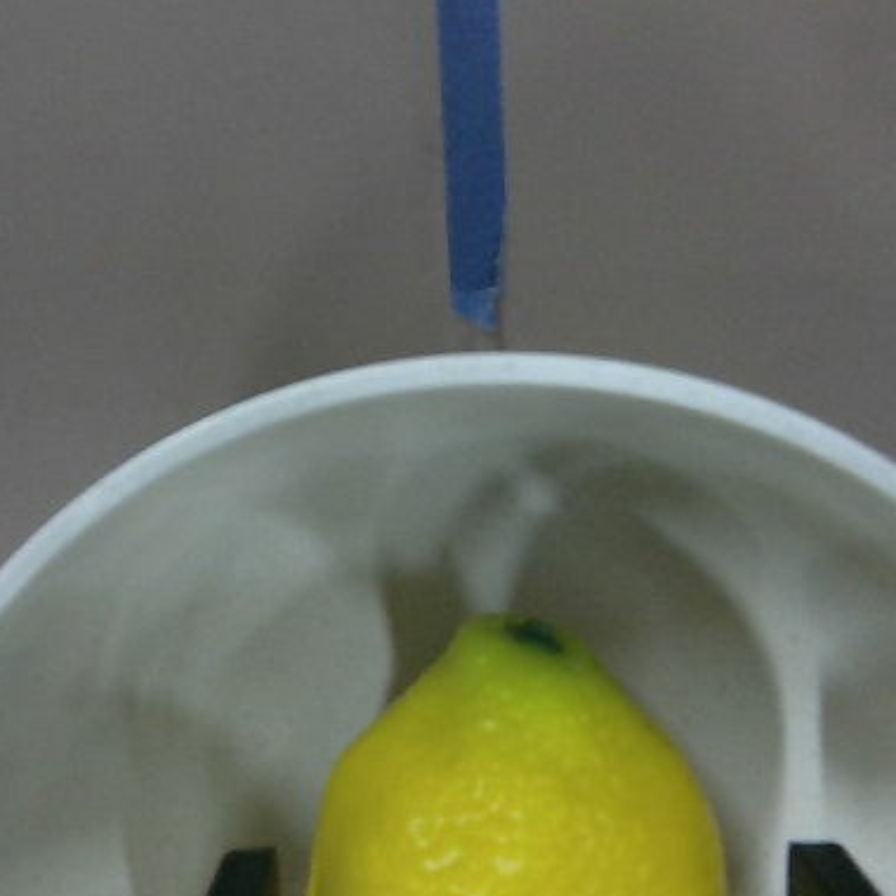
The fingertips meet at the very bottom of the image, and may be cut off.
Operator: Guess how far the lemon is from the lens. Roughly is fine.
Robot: 14 cm
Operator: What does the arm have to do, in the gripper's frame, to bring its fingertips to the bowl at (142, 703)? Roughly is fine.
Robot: 6 cm to the left, then 3 cm up, then 1 cm forward
